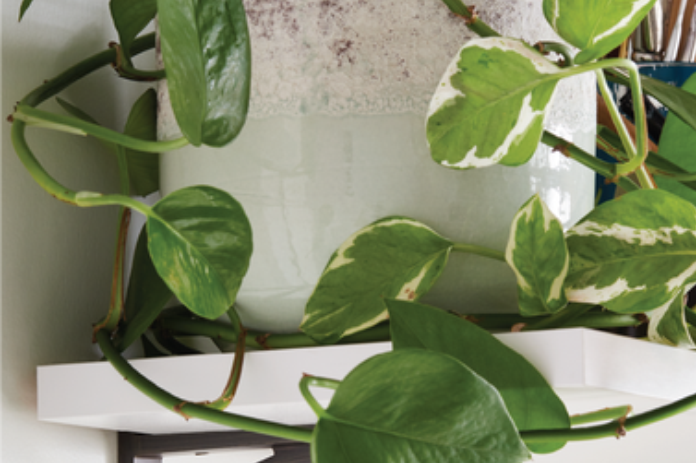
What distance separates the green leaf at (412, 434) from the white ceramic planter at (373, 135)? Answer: about 15.5 cm
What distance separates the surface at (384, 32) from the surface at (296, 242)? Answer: about 9.4 cm
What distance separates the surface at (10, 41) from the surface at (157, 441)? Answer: about 20.7 cm
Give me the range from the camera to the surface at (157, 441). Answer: about 86.6 cm
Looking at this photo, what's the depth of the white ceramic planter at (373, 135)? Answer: about 71.3 cm
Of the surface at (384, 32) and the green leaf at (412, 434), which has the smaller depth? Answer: the green leaf at (412, 434)
